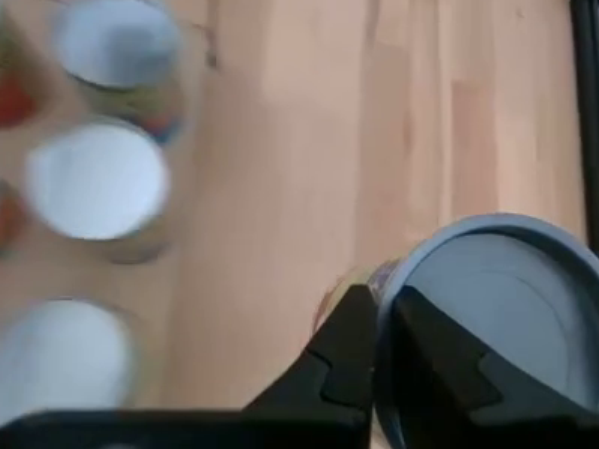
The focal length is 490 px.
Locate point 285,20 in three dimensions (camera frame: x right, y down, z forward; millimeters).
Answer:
(-12, -194, 460)

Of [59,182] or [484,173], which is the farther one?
[484,173]

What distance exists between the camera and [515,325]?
0.341ft

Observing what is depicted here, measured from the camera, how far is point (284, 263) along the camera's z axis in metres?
0.415

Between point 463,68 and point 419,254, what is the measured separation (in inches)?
17.42

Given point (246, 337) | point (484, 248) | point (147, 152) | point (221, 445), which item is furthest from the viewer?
point (246, 337)

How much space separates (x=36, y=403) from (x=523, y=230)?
0.236m

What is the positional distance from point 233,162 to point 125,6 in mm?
164

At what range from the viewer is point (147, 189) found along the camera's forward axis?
26.6cm

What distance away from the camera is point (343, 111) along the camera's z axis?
0.451 meters

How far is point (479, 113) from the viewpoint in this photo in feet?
1.559

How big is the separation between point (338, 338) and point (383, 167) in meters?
0.387

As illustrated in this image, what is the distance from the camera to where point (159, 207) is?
0.267m

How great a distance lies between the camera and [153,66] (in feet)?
0.917

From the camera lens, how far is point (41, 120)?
36.2 centimetres

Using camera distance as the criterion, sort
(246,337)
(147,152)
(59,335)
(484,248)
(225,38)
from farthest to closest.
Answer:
(225,38), (246,337), (147,152), (59,335), (484,248)

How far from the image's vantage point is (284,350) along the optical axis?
400 mm

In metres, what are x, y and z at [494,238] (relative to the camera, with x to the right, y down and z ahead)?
(0.044, 0.003, 0.107)

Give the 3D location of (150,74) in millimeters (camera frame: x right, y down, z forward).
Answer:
(-83, -85, 278)

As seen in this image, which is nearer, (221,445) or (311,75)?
(221,445)

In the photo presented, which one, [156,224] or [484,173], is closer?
[156,224]

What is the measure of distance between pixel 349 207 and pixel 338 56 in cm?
15.0

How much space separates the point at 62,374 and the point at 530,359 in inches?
8.76
